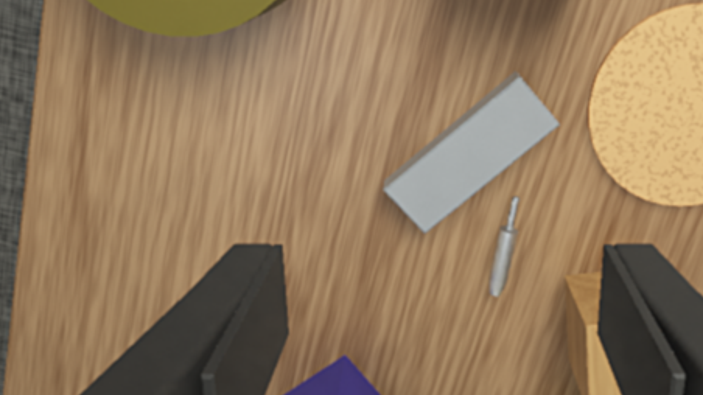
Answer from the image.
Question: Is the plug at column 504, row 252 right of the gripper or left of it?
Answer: right

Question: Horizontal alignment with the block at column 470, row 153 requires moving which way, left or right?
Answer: right

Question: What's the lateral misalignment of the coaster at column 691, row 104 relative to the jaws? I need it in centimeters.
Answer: right: 12.0 cm

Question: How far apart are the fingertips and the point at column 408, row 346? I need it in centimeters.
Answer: 25.0 cm

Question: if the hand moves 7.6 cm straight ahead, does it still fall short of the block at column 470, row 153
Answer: yes

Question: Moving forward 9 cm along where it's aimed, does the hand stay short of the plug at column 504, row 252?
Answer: yes

